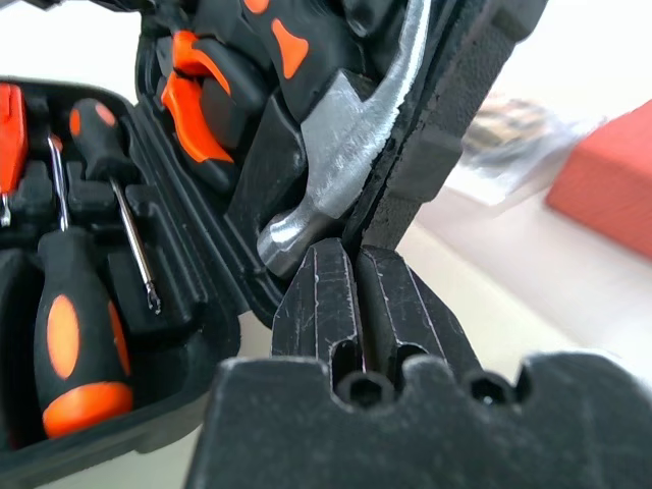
How far from the camera would you say the hammer at (346,152) is? Round it.

Depth: 4 inches.

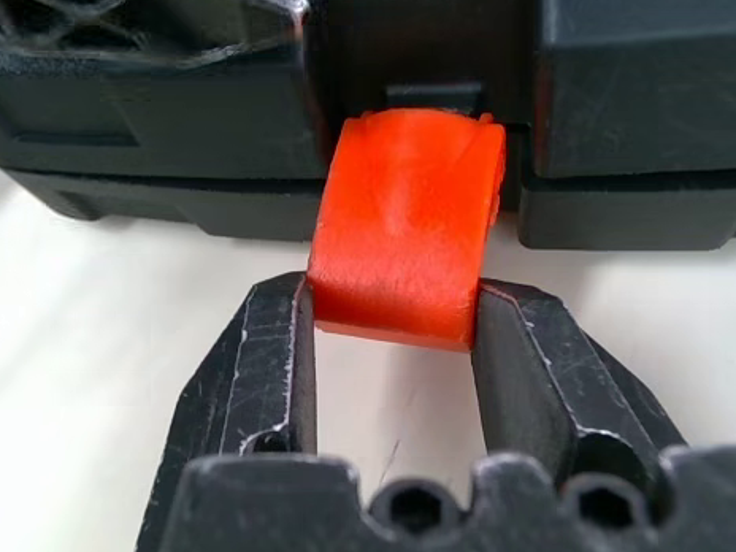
How far from the camera would you say the small orange latch at (405,224) is? Round it.

Depth: 4 inches.

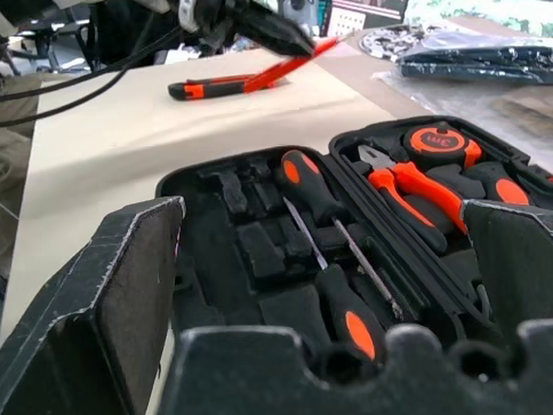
How far from the camera would you say the surface at (208,230) is? Round it.

Depth: 13 inches.

